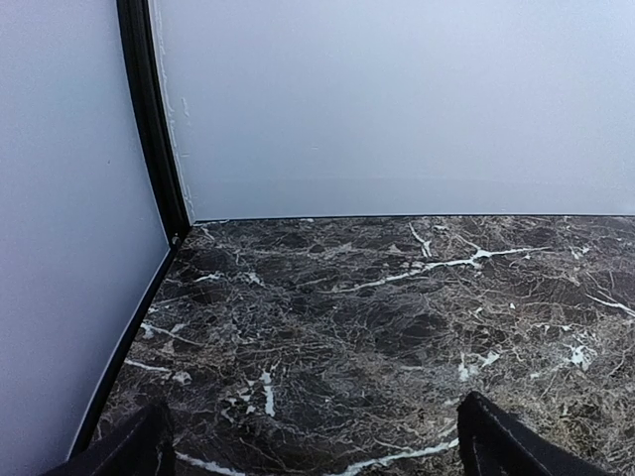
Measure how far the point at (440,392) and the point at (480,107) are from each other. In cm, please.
around 35.0 cm

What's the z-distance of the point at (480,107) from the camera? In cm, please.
around 38.1 cm

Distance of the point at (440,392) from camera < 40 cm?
yes

